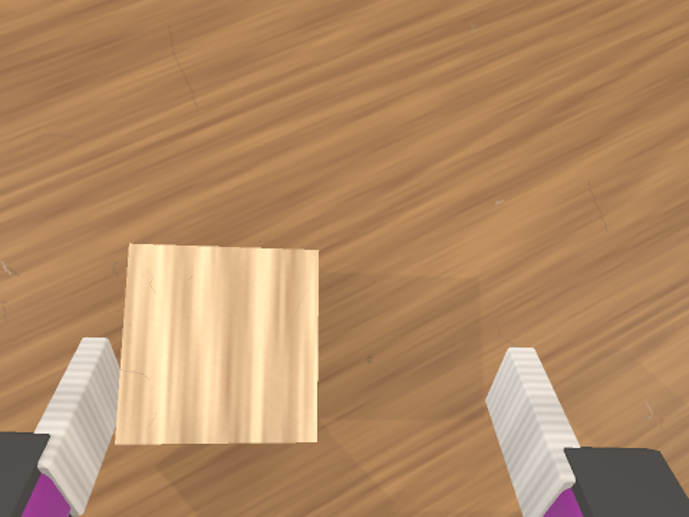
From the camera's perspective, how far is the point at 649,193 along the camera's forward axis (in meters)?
0.155

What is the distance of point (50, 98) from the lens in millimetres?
123

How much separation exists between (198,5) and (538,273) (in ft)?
0.424

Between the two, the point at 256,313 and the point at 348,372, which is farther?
the point at 348,372

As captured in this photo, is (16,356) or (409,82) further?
(409,82)

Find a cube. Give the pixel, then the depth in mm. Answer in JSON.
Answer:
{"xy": [218, 346], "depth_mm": 87}

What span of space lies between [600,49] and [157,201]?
0.490ft

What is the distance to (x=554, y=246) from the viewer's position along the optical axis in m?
0.146

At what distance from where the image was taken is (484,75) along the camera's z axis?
15.0cm

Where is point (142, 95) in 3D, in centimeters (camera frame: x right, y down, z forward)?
(-5.8, -4.7, 12.8)

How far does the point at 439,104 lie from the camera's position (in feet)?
0.478

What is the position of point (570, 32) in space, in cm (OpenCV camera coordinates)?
(7.3, -7.4, 15.9)

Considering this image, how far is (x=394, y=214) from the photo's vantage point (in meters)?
0.138

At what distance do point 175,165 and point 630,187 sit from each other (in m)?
0.140

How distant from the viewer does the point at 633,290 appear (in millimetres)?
149

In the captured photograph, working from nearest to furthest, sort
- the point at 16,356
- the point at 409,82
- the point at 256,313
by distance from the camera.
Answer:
the point at 256,313, the point at 16,356, the point at 409,82

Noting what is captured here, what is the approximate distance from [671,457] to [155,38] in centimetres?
19.3

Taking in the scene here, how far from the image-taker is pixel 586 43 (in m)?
0.159
